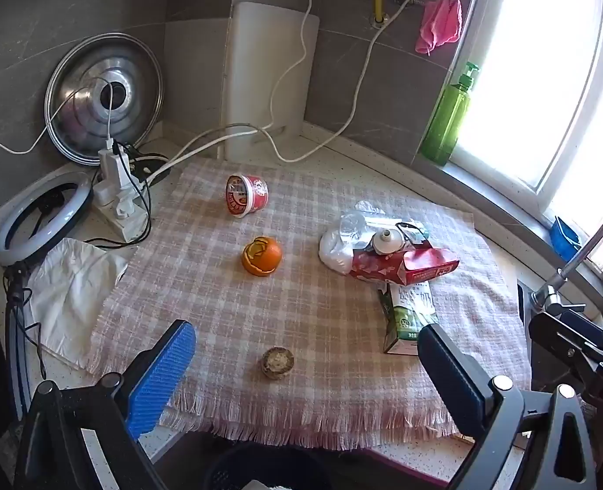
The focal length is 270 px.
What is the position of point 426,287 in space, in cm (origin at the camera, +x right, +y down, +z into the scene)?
(16.9, 5.7, 33.3)

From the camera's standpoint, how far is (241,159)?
0.573 meters

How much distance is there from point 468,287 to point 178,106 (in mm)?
725

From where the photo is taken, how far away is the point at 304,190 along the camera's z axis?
1.724 ft

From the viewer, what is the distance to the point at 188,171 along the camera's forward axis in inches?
19.13

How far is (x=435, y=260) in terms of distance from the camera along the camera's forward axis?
27.8 centimetres

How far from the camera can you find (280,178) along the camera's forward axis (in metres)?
0.537

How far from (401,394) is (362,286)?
0.545ft

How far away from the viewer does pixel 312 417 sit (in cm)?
24.7

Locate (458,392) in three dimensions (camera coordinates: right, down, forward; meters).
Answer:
(0.053, 0.049, 0.069)

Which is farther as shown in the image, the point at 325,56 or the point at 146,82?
the point at 325,56

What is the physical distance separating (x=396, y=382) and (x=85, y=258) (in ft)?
1.518

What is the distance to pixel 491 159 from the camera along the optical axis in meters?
0.590

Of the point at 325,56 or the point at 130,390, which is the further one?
the point at 325,56

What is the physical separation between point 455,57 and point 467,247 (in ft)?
1.431

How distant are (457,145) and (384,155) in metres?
0.221

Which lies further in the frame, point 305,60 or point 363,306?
point 305,60

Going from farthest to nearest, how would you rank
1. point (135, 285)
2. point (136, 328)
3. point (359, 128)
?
point (359, 128) → point (135, 285) → point (136, 328)

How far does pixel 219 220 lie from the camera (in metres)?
0.423

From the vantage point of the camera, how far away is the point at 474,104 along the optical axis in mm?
536

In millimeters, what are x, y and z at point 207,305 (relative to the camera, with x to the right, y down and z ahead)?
(-117, 74, 316)

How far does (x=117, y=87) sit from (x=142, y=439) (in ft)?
1.987

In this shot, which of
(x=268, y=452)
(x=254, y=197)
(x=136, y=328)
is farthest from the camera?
(x=254, y=197)
